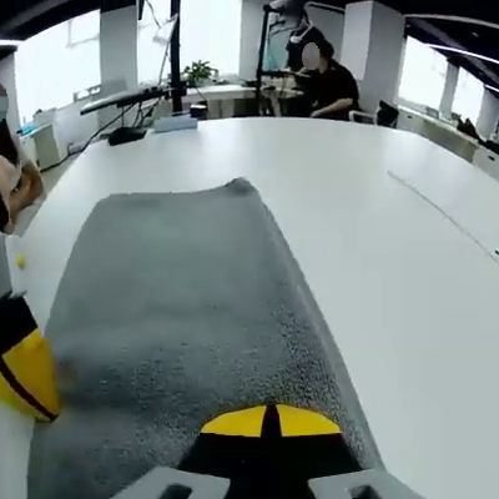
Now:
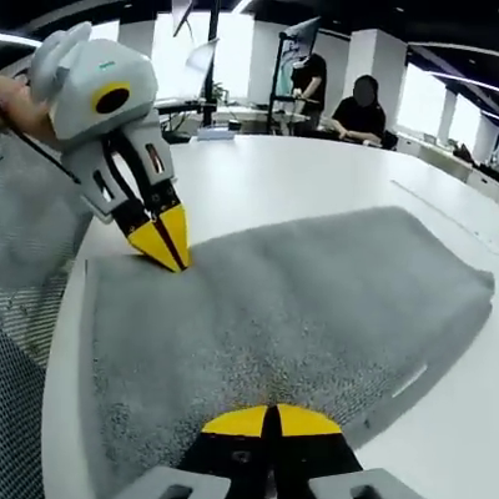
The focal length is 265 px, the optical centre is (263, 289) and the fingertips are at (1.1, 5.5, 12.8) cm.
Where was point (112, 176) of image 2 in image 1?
out of view
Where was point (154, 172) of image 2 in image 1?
out of view
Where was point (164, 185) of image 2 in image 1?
[3, 307]
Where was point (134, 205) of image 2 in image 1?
out of view
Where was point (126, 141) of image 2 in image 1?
out of view
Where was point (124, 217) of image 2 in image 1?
out of view
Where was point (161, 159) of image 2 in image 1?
out of view
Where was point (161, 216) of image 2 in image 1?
[5, 357]
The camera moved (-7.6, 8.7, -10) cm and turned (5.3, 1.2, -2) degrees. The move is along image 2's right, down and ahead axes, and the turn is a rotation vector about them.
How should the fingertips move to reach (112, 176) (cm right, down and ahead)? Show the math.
Match in image 1: out of view, so can't triangulate
Estimated depth ≈ 15.7 cm
Right of the camera ≈ -11.0 cm
Down from the camera ≈ -8.2 cm
From the fingertips = (right, down, depth) - fingertips = (-11.0, -8.2, 15.7) - (1.1, 5.5, 12.8) = (-12.1, -13.7, 2.9) cm
Would the fingertips close on that exact spot? no
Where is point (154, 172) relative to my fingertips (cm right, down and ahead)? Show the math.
Match in image 1: out of view, so can't triangulate
Estimated depth ≈ 17.4 cm
Right of the camera ≈ -8.3 cm
Down from the camera ≈ -8.8 cm
From the fingertips = (right, down, depth) - fingertips = (-8.3, -8.8, 17.4) - (1.1, 5.5, 12.8) = (-9.4, -14.3, 4.6) cm
Would the fingertips close on that exact spot? no
